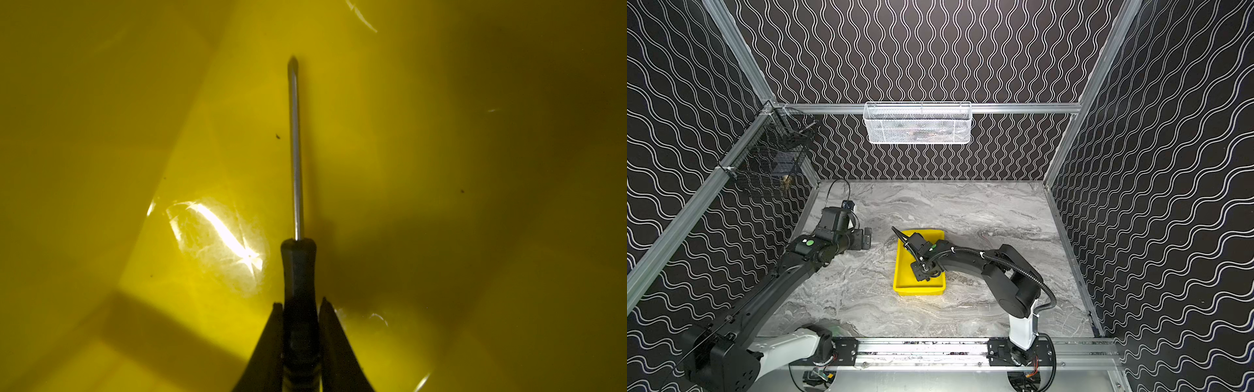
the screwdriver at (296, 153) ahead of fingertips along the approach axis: 0.027 metres.
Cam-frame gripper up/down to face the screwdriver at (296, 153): Up.
